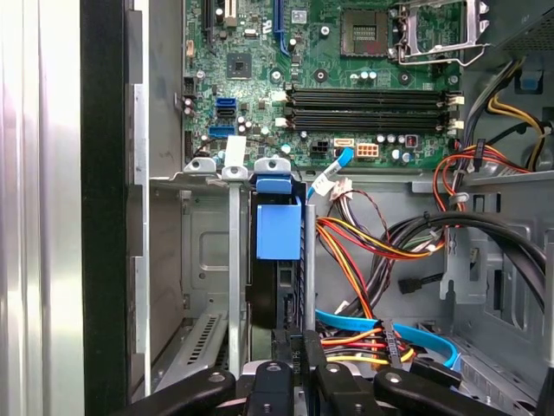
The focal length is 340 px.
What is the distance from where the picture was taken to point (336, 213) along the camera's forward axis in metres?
0.313

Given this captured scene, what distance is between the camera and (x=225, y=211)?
31.9 cm

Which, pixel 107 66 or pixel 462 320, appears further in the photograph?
pixel 462 320

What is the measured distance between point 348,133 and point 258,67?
99 millimetres

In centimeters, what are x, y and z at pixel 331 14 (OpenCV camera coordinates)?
(4.8, -17.6, 30.3)

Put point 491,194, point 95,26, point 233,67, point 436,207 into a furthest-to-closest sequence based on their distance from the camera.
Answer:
1. point 436,207
2. point 233,67
3. point 491,194
4. point 95,26

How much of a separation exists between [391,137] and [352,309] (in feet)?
0.496

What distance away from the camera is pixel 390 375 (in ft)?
0.343

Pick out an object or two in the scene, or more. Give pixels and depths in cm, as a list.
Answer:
- motherboard (347, 79): 30.4 cm

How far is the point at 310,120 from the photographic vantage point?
0.300 meters

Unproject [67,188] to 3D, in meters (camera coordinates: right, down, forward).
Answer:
(-0.199, -0.023, 0.321)

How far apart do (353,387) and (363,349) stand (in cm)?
7.6

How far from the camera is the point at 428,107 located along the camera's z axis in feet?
0.986

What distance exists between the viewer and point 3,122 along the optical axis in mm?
317

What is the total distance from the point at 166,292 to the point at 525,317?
252 millimetres

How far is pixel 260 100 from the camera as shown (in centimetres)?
30.2

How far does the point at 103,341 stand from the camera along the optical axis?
14.9 centimetres

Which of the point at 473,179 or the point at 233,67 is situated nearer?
the point at 473,179
